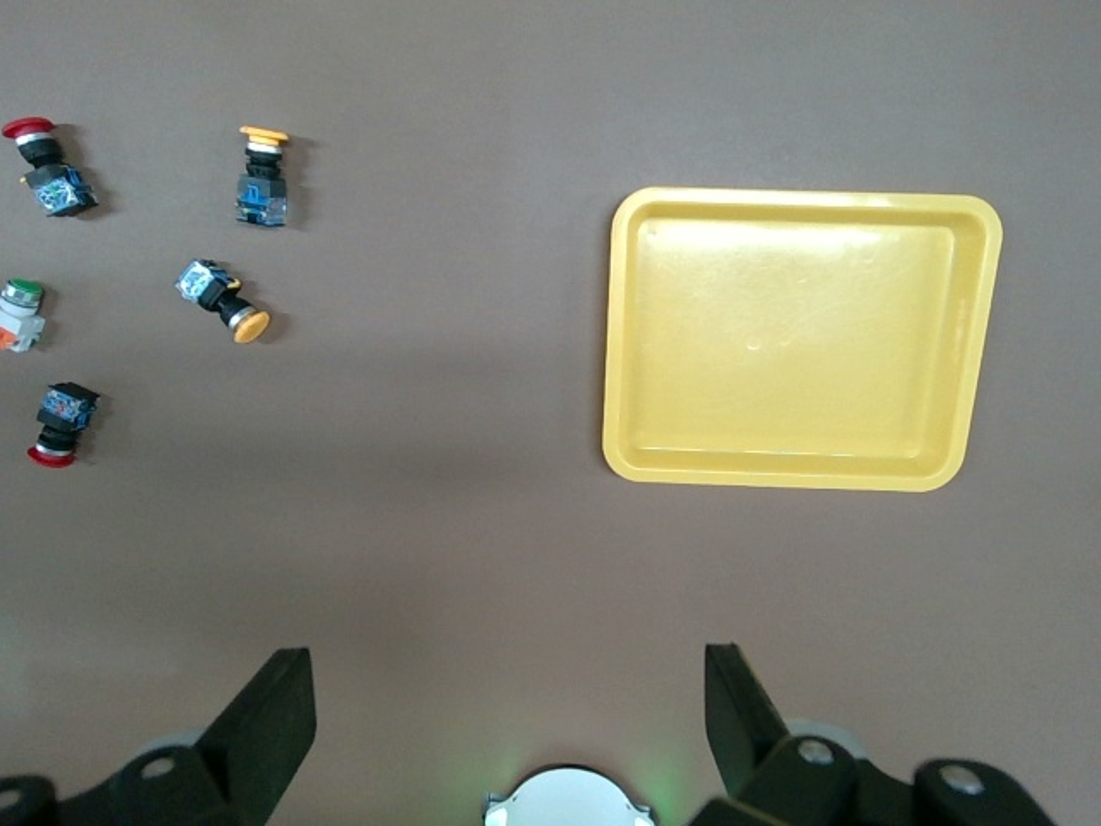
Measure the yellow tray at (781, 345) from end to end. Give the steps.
True size ~ 34.0 cm
Edges: (605, 331), (985, 345)
Size in the image = sqrt((985 - 605)**2 + (345 - 331)**2) = 380 px
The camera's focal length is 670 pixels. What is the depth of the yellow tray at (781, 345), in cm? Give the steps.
Distance from the camera = focal length * true size / size in the image = 670 * 34.0 / 380 = 59.9 cm
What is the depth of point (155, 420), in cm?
66.1
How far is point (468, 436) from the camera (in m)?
0.651
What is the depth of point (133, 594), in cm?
70.8
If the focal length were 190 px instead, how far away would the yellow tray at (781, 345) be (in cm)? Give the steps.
Distance from the camera = focal length * true size / size in the image = 190 * 34.0 / 380 = 17.0 cm
